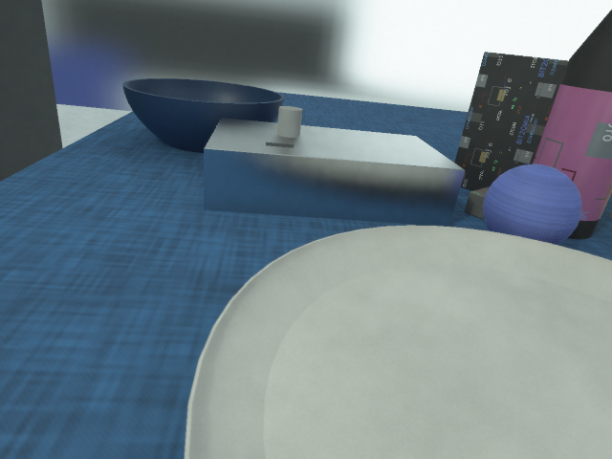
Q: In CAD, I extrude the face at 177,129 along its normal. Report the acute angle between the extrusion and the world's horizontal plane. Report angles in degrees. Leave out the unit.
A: 35
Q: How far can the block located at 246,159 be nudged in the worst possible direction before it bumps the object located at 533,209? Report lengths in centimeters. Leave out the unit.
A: 1.7
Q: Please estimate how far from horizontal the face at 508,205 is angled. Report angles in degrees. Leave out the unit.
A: 78
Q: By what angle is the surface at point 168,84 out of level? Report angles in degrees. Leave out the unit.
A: 80
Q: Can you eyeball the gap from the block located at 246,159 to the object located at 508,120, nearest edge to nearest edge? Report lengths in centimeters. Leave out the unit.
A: 4.3
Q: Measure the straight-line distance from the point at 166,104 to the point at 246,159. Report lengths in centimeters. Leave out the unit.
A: 13.5
